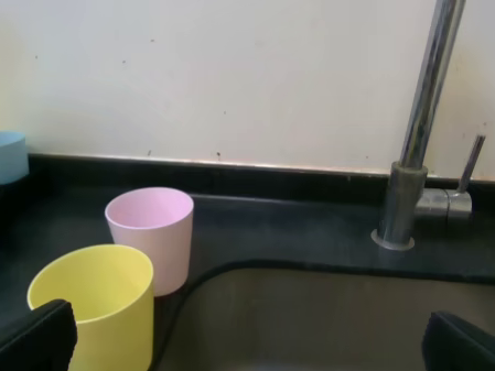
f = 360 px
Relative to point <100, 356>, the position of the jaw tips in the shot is higher.
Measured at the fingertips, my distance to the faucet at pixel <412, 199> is 32.7 centimetres.
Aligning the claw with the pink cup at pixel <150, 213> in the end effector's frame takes 10.1 centimetres left and 9.7 centimetres down.
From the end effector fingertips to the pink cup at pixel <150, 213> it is 26.0 centimetres.
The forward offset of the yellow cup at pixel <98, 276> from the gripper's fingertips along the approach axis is 12.8 centimetres.
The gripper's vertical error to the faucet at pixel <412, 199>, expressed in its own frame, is 10.4 centimetres down.
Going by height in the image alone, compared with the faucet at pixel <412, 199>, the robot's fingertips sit lower.
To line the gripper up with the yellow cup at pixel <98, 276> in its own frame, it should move 11.4 centimetres left and 9.7 centimetres down.
